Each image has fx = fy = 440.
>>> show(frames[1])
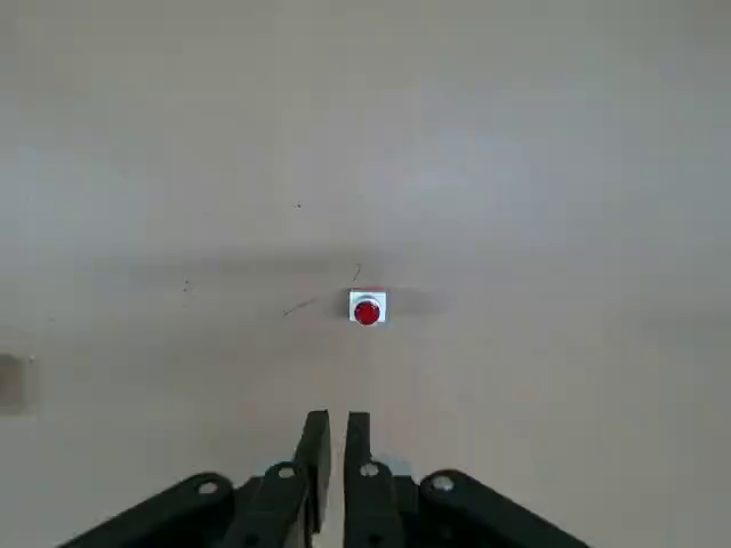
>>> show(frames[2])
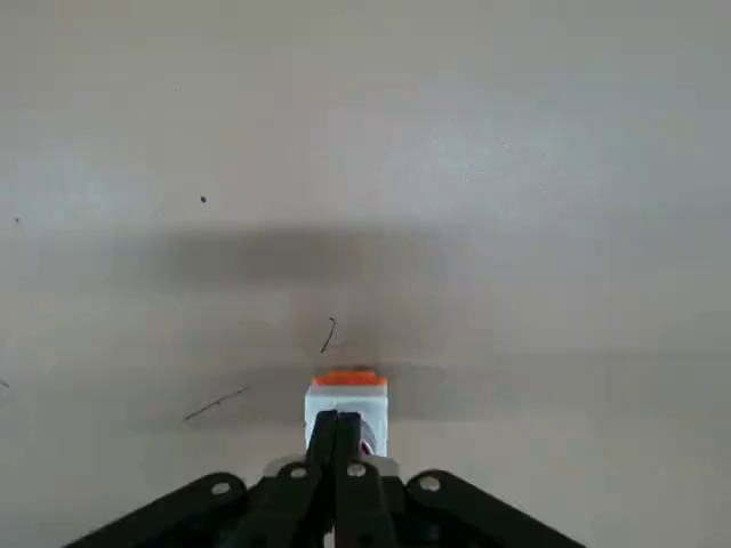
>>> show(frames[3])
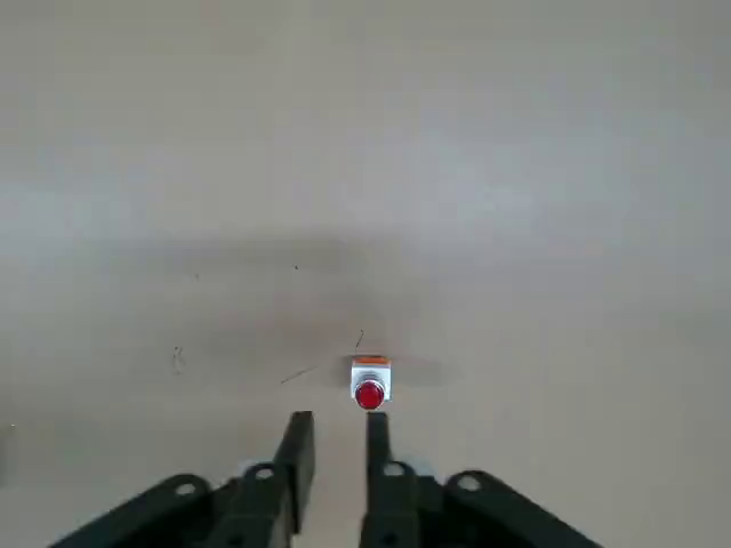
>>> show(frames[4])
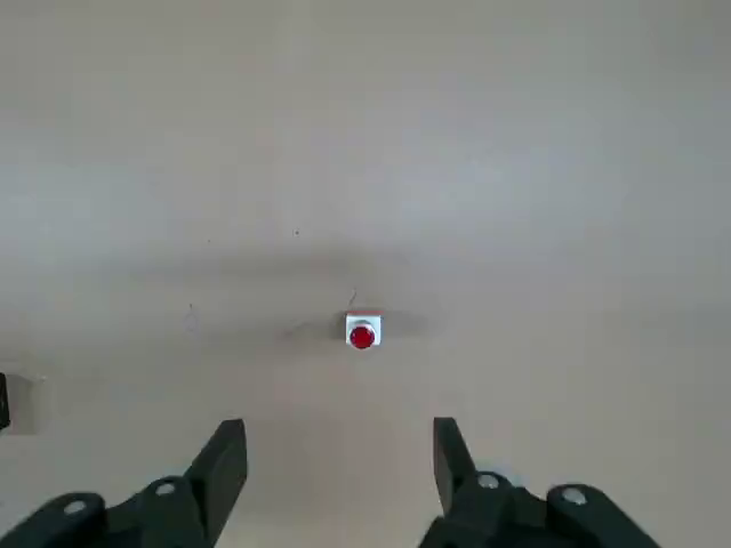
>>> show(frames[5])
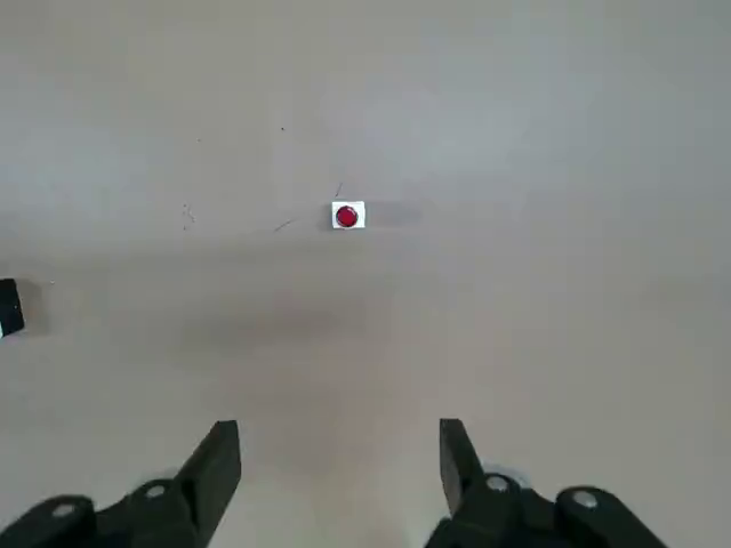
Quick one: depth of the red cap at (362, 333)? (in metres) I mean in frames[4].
0.448m
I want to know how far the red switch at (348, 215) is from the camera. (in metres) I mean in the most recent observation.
0.474m
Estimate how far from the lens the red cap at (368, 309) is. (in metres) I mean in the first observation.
0.428m
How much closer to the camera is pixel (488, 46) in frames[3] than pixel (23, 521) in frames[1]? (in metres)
0.131m
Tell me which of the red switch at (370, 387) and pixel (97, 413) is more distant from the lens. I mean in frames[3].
Pixel (97, 413)
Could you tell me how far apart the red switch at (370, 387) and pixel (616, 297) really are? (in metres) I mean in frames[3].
0.263m
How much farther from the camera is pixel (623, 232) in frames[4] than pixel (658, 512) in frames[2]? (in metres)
0.255m
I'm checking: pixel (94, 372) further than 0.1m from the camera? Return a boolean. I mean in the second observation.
True
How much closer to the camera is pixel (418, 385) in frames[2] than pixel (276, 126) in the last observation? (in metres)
0.290m
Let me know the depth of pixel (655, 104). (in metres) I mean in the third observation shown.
0.415m
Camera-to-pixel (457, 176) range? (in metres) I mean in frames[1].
0.481m
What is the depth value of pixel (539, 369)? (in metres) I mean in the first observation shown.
0.506m
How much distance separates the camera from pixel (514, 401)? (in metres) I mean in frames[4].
0.527m
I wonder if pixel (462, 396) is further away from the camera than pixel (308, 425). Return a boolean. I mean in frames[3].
True
